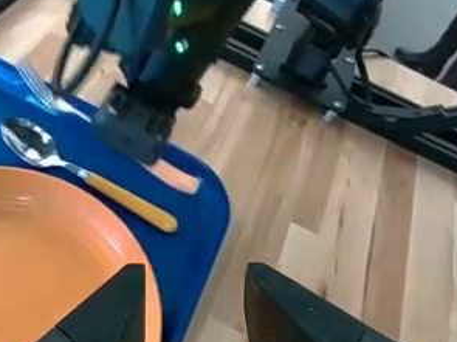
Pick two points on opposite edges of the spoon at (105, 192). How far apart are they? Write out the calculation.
Actual span ≈ 19.3 cm
Endpoints: (2, 123), (163, 231)
Span in the image = √((163 - 2)² + (231 - 123)²) = 194 px
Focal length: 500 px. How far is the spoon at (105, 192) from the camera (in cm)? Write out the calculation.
Distance from the camera = focal length · actual span / span in the image = 500 · 19.3 / 194 = 49.7 cm
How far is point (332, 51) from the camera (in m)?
0.61
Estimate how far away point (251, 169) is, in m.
0.56
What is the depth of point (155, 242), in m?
0.47
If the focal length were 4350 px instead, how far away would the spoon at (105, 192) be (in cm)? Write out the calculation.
Distance from the camera = focal length · actual span / span in the image = 4350 · 19.3 / 194 = 432.8 cm
